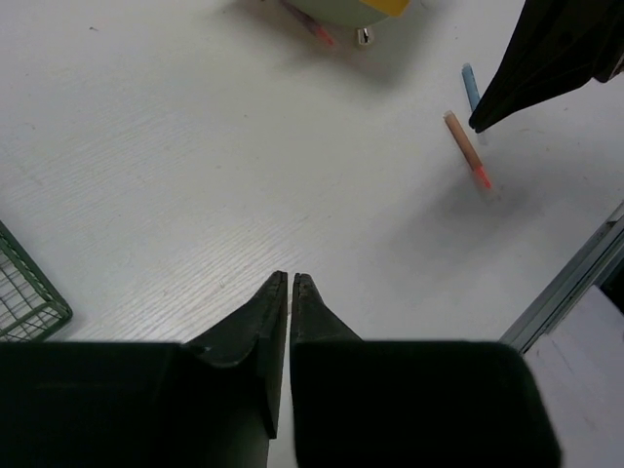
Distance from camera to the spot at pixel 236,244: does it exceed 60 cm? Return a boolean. false
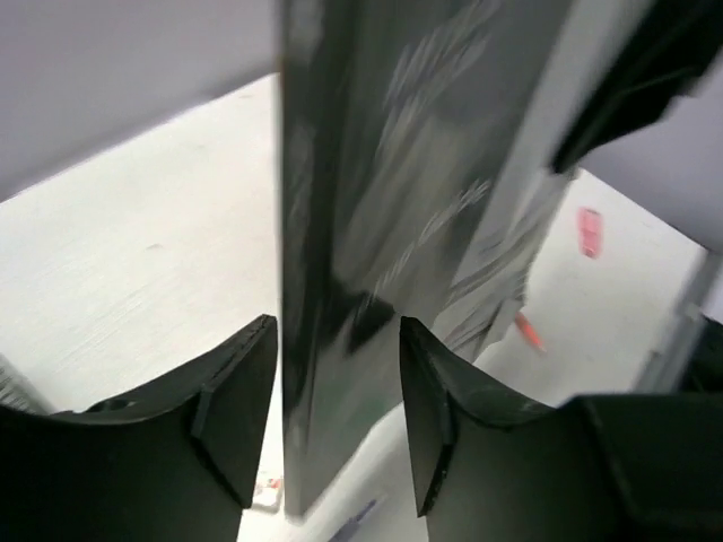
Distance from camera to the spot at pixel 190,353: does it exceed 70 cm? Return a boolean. false
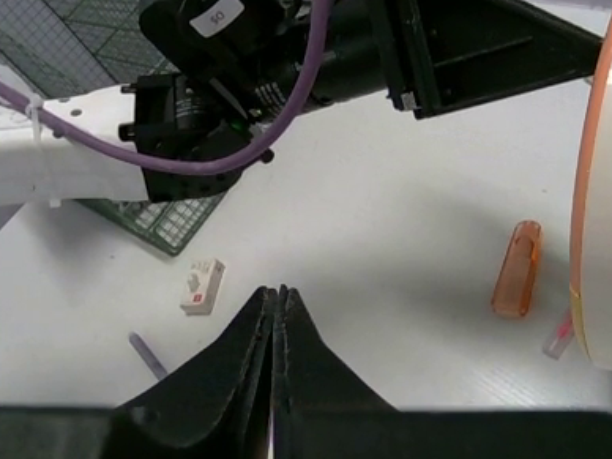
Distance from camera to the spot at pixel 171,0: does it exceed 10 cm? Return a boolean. true
